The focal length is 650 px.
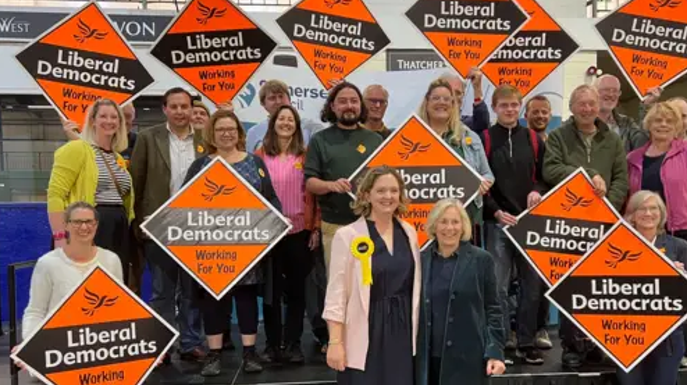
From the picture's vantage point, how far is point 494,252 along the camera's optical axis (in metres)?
3.82

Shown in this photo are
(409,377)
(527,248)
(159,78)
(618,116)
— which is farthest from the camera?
(159,78)

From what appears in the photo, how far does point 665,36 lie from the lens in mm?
4351

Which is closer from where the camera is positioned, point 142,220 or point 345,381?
point 345,381

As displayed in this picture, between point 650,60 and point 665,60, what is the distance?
0.11 meters

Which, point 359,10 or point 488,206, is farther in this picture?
point 359,10

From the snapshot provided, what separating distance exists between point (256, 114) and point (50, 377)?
3.10 metres

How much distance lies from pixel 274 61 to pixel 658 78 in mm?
3147

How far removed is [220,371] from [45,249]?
3.20 metres

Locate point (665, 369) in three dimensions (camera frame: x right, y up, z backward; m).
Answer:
(1.56, -0.86, -3.08)

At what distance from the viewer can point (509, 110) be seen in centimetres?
374

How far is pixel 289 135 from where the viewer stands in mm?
3711

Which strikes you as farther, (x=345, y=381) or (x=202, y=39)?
(x=202, y=39)

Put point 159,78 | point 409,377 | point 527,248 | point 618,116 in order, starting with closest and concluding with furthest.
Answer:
point 409,377
point 527,248
point 618,116
point 159,78

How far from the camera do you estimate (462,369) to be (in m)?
2.66

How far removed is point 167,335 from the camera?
316cm

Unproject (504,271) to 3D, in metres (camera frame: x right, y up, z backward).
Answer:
(0.95, -0.47, -3.79)

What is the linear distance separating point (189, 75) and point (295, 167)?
1153 mm

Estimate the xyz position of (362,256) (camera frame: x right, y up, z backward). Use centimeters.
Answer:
(8, -26, -261)

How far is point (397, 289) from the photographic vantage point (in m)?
2.66

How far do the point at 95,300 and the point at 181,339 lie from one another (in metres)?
0.96

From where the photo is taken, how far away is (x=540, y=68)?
184 inches

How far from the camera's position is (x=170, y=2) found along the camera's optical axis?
8061 millimetres
